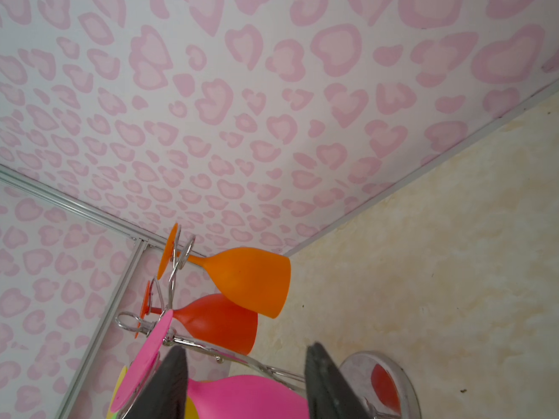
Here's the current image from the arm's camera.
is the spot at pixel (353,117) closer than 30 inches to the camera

Yep.

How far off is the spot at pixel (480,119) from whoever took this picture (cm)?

About 47.6 centimeters.

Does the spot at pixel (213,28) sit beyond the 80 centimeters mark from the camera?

Nope.

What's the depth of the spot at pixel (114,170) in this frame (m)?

About 0.719 meters.

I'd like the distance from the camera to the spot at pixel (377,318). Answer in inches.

About 19.1 inches.

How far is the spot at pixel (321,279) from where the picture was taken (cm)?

About 64.9 centimeters.

